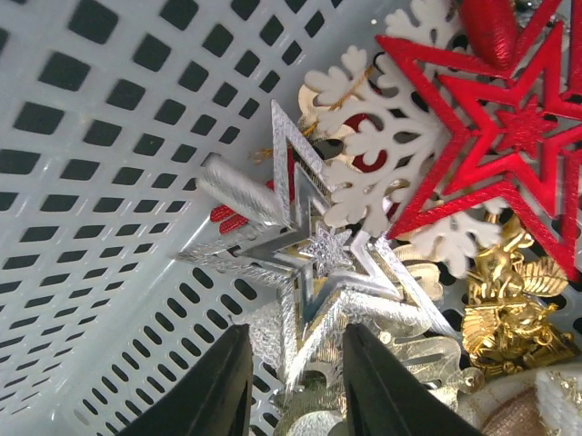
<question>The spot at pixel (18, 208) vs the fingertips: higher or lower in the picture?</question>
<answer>Higher.</answer>
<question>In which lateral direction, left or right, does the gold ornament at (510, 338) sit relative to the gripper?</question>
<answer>Right.</answer>
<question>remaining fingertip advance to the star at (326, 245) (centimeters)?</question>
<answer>3.2 cm.</answer>
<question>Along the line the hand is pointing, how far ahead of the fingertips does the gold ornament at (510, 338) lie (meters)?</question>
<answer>0.018 m.</answer>
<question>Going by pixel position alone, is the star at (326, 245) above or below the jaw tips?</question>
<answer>Above.</answer>
